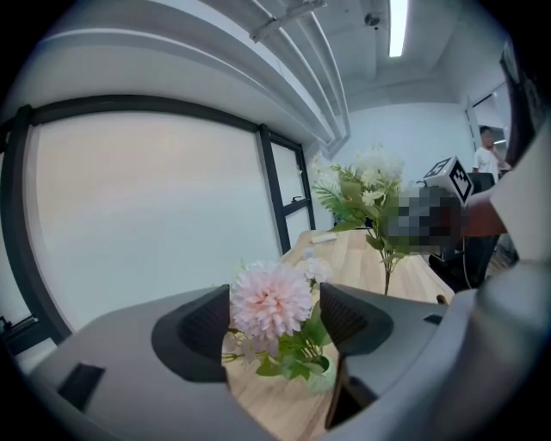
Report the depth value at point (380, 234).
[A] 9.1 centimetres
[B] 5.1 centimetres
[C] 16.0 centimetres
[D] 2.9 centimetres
C
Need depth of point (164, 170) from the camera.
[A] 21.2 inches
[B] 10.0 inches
A
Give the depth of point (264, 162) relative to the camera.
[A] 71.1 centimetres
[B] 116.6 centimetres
B
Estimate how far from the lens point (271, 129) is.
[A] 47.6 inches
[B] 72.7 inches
A
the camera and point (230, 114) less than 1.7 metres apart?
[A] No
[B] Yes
B
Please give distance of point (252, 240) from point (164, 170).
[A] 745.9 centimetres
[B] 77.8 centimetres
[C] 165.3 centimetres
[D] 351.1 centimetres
B
